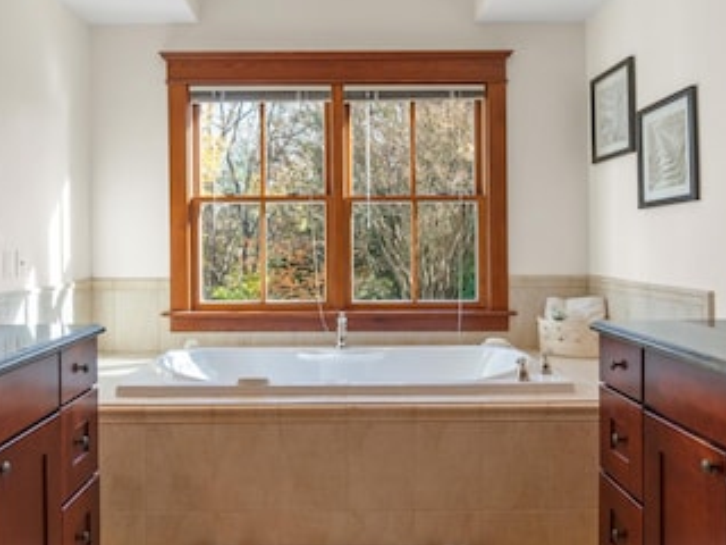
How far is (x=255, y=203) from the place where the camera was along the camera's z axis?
372 cm

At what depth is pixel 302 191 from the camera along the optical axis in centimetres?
372

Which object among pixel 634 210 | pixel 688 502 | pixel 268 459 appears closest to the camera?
pixel 688 502

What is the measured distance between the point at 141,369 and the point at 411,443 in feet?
4.36

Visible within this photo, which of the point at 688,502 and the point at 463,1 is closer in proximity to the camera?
the point at 688,502

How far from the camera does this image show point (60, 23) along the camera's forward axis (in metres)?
3.22

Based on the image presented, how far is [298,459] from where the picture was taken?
2437 millimetres

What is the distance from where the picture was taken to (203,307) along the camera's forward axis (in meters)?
3.71

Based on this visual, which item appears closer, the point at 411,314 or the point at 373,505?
the point at 373,505

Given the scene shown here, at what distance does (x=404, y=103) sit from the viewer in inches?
146

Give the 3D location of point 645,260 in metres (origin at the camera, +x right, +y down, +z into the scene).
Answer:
(1.28, -0.06, 3.11)

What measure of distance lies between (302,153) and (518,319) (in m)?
1.50

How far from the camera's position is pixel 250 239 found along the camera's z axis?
3737mm

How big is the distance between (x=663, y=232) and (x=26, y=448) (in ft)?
8.36

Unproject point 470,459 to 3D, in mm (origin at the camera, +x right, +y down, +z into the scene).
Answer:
(383, 667, 2452)

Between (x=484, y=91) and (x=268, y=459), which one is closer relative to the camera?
(x=268, y=459)

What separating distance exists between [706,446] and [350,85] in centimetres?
266

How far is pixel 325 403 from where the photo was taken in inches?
96.3

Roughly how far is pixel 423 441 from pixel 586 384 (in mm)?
787

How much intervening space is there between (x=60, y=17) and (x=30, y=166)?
32.9 inches

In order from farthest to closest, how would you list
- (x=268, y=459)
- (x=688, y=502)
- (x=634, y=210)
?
(x=634, y=210)
(x=268, y=459)
(x=688, y=502)

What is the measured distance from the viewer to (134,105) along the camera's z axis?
12.0 feet

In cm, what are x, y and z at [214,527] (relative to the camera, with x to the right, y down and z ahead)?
(-53, 91, 244)
